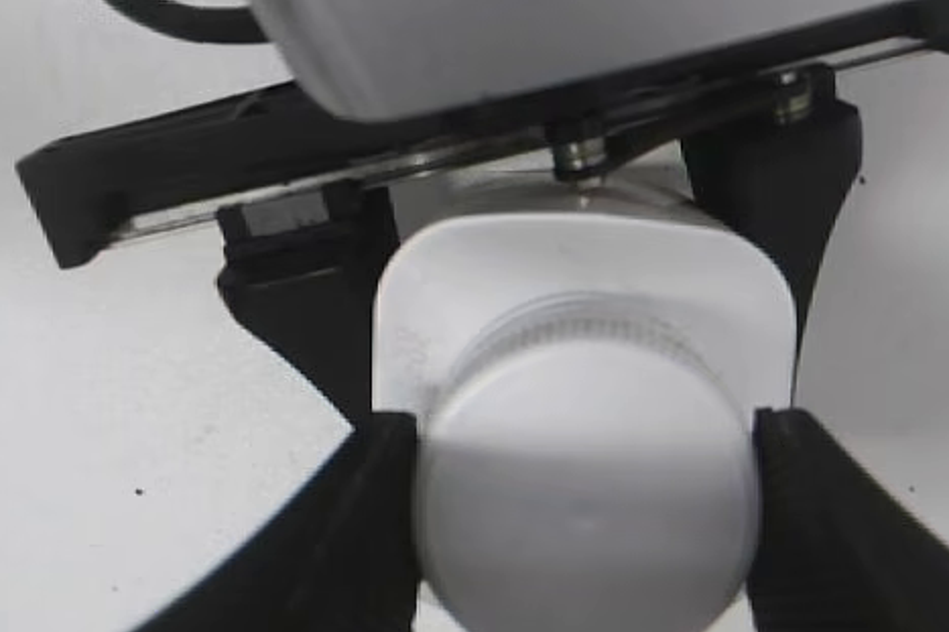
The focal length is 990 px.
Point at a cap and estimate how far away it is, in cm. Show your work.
Position in the image: (582, 519)
Edges: (417, 485), (754, 485)
Size in pixels = 754 − 417 = 337 px
Actual size ≈ 3.5 cm
Distance from the camera = focal length × actual size / size in pixels = 990 × 3.5 / 337 = 10.3 cm
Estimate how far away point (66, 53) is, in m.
0.221
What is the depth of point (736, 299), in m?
0.131
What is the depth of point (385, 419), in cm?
11.6
